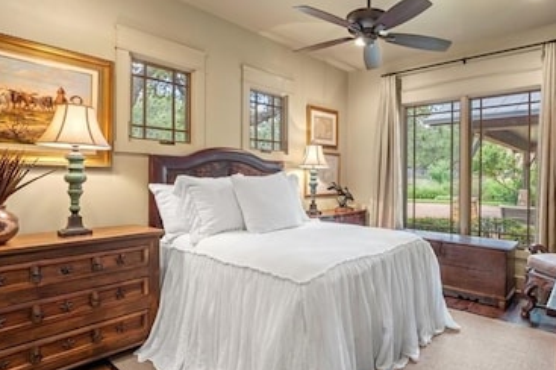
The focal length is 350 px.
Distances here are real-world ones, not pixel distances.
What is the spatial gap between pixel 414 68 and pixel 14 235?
13.7 ft

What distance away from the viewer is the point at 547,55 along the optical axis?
3.10 m

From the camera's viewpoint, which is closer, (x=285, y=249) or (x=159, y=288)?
(x=285, y=249)

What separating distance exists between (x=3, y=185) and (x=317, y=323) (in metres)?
1.99

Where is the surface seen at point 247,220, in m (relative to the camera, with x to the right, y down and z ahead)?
(-0.19, 0.28, 2.98)

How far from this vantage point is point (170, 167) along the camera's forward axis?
11.4ft

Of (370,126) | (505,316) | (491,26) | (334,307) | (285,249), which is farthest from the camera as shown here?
(370,126)

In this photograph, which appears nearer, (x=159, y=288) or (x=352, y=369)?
(x=352, y=369)

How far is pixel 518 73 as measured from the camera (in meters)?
3.41

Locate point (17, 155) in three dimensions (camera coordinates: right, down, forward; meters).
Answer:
(-1.54, -0.19, 2.65)

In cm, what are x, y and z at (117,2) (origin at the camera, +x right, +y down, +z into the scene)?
(-123, -150, 325)

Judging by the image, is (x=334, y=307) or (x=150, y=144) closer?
(x=334, y=307)

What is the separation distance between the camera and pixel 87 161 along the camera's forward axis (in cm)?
308

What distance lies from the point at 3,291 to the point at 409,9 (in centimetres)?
283

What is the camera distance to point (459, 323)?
2780 mm

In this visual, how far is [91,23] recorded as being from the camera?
3138 mm

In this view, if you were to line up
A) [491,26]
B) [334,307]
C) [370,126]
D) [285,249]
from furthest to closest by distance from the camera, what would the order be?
[370,126], [491,26], [285,249], [334,307]

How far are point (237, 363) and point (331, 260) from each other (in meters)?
0.78

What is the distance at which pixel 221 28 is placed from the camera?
3889 mm

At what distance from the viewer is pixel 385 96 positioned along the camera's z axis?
458cm

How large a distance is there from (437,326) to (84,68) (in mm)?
3390

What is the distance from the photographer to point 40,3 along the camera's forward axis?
292 centimetres

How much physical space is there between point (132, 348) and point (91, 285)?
1.89ft
